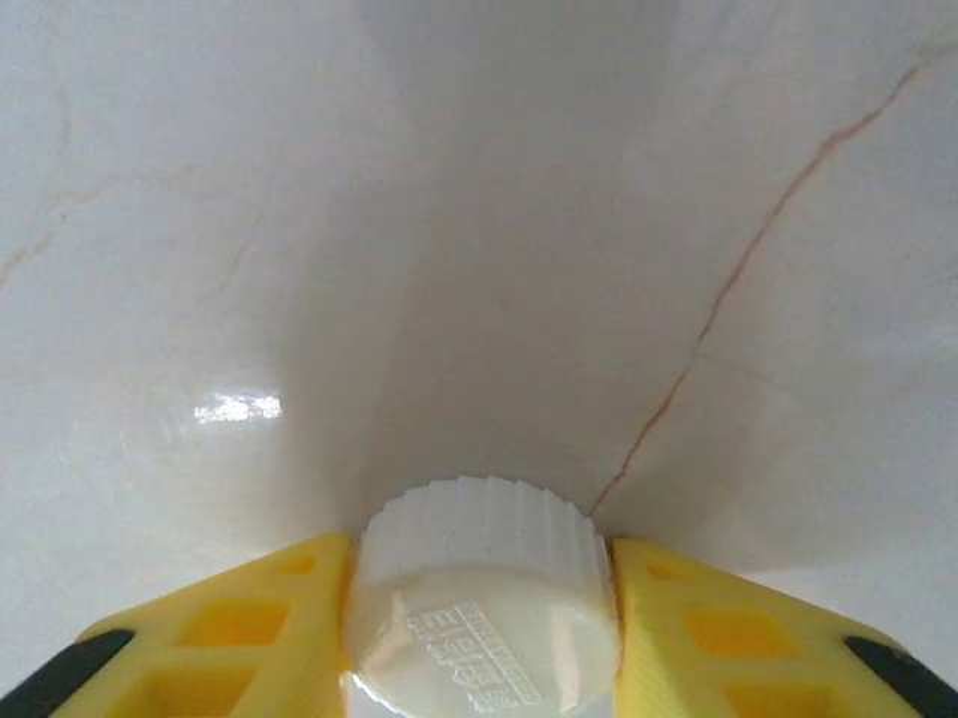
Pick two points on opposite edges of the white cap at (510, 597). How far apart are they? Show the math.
Physical size ≈ 3.5 cm
Endpoints: (351, 597), (612, 597)
Size in pixels = 612 - 351 = 261 px
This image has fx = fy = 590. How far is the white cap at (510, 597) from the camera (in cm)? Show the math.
Distance = focal length · physical size / size in pixels = 590 · 3.5 / 261 = 7.9 cm
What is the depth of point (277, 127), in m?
0.062
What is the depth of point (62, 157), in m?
0.065
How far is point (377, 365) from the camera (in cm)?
7.6
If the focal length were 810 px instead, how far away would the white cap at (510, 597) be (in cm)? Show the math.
Distance = focal length · physical size / size in pixels = 810 · 3.5 / 261 = 10.9 cm
